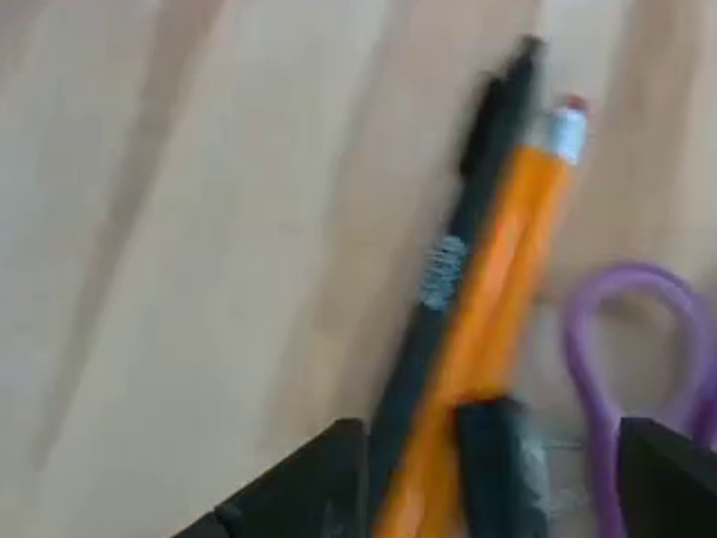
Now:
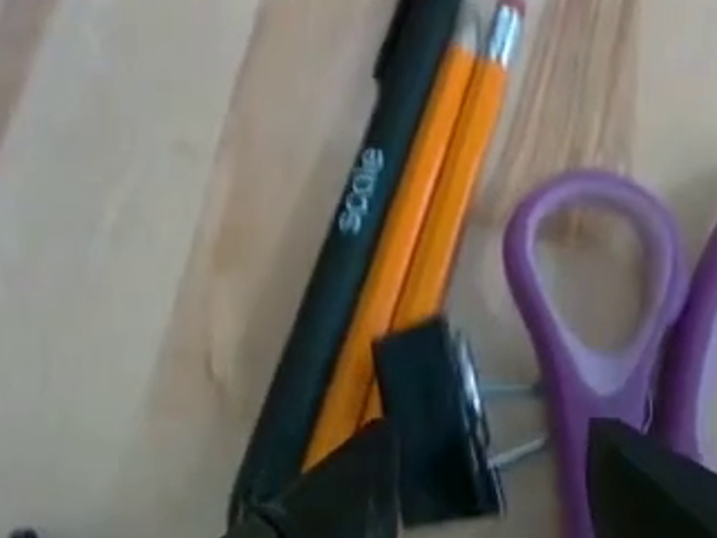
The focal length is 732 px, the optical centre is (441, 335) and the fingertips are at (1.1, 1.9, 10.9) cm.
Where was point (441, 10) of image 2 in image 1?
[514, 110]
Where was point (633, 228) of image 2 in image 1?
[673, 315]
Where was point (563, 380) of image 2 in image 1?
[605, 434]
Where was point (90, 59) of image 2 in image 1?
[214, 146]
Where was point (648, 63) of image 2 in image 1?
[696, 161]
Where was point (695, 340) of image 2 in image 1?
out of view
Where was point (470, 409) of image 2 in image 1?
[525, 464]
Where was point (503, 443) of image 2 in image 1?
[553, 493]
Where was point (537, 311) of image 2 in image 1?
[586, 375]
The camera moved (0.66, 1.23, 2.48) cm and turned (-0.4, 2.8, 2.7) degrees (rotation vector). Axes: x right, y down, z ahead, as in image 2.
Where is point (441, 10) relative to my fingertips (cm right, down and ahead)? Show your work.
Match in image 1: (514, 110)
Lens distortion: small
Corrected for the turn = (514, 110) rotated by (0.4, -2.8, -2.7) degrees = (467, 103)
Parallax in y = 103 − 10 = 93 px
Pixels from centre = 103 − 335 = -232 px
Depth = (focal length × move down − pixels from centre × move ahead) ÷ parallax = (732 × 1.23 − (-232) × 2.48) ÷ 93 = (900.36 − (-575.36)) ÷ 93 = 1475.72 ÷ 93 = 15.9 cm
Right of the camera = (x − centre x) × depth ÷ focal length = (441 − 441) × 15.9 ÷ 732 = 0.0 cm
Down from the camera = (y − centre y) × depth ÷ focal length = (10 − 335) × 15.9 ÷ 732 = -7.1 cm
From the fingertips = (right, down, depth) − fingertips = (0.0, -7.1, 15.9) − (1.1, 1.9, 10.9) = (-1.1, -9.0, 5.0) cm
If I closed now, would that point be between the fingertips? no
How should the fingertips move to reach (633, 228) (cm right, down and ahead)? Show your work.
Match in image 1: (673, 315)
Lens distortion: small
Corrected for the turn = (673, 315) rotated by (0.4, -2.8, -2.7) degrees = (633, 300)
Parallax in y = 300 − 228 = 72 px
Pixels from centre = 300 − 335 = -35 px
Depth = (focal length × move down − pixels from centre × move ahead) ÷ parallax = (732 × 1.23 − (-35) × 2.48) ÷ 72 = (900.36 − (-86.8)) ÷ 72 = 987.16 ÷ 72 = 13.7 cm
Right of the camera = (x − centre x) × depth ÷ focal length = (633 − 441) × 13.7 ÷ 732 = 3.6 cm
Down from the camera = (y − centre y) × depth ÷ focal length = (228 − 335) × 13.7 ÷ 732 = -2.0 cm
From the fingertips = (right, down, depth) − fingertips = (3.6, -2.0, 13.7) − (1.1, 1.9, 10.9) = (2.5, -3.9, 2.8) cm
If I closed now, would that point be between the fingertips? no
